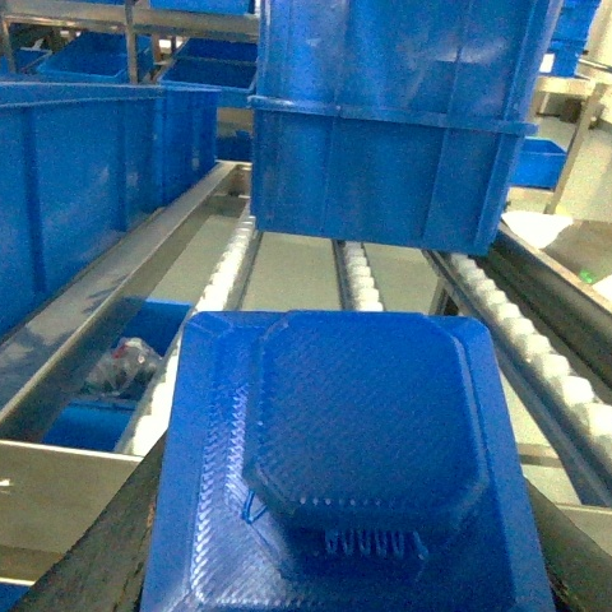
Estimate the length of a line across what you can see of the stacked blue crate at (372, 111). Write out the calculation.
Physical size ~ 33.7 cm
Endpoints: (250, 98), (533, 129)
Size in the image = sqrt((533 - 250)**2 + (129 - 98)**2) = 285 px
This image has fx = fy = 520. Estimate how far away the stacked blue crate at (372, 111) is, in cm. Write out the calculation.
Distance from the camera = focal length * physical size / size in the image = 520 * 33.7 / 285 = 61.5 cm
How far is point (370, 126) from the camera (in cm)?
62.5
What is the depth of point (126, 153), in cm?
57.2
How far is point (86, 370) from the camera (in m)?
0.37
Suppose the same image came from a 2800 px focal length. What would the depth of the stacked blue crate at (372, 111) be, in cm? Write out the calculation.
Distance from the camera = focal length * physical size / size in the image = 2800 * 33.7 / 285 = 331.1 cm
